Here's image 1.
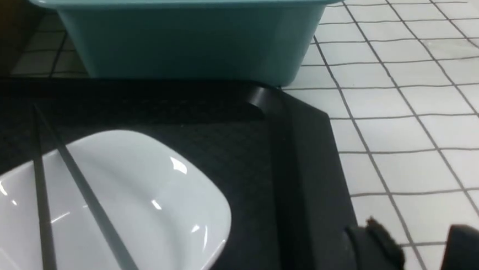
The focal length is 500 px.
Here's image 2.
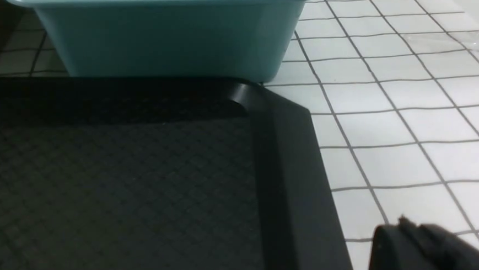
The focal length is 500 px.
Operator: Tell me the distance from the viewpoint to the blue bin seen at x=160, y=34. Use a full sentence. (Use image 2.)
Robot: The depth of the blue bin seen at x=160, y=34 is 36.1 cm.
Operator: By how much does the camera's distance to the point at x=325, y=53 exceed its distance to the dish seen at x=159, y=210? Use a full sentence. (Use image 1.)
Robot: Depth-wise, the point at x=325, y=53 exceeds the dish seen at x=159, y=210 by 17.5 cm.
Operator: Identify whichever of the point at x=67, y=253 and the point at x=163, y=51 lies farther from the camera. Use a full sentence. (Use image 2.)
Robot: Checking the point at x=67, y=253 against the point at x=163, y=51, the farther from the camera turns out to be the point at x=163, y=51.
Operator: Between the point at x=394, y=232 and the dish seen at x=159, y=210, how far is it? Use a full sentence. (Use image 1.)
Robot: The distance from the dish seen at x=159, y=210 to the point at x=394, y=232 is 13.8 cm.
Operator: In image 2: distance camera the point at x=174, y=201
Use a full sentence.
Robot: Seen from the camera, the point at x=174, y=201 lies at a depth of 30.5 cm.
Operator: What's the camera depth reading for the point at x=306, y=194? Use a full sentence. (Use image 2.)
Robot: The range from the camera to the point at x=306, y=194 is 28.0 cm.
